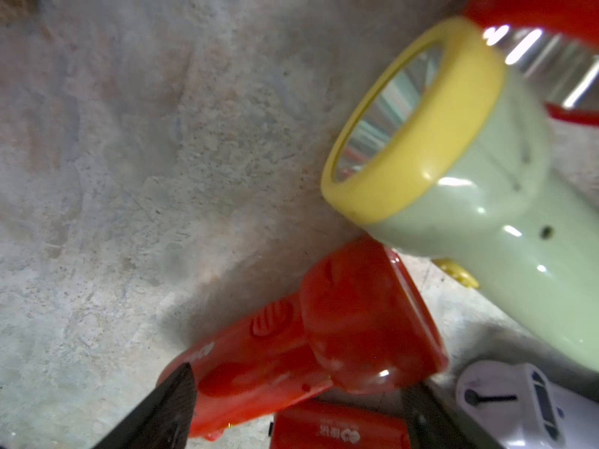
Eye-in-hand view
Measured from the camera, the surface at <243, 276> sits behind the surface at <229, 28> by four centimetres.
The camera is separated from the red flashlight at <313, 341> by nine centimetres.
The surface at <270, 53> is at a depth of eight centimetres.
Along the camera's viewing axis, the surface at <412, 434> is eight centimetres out.
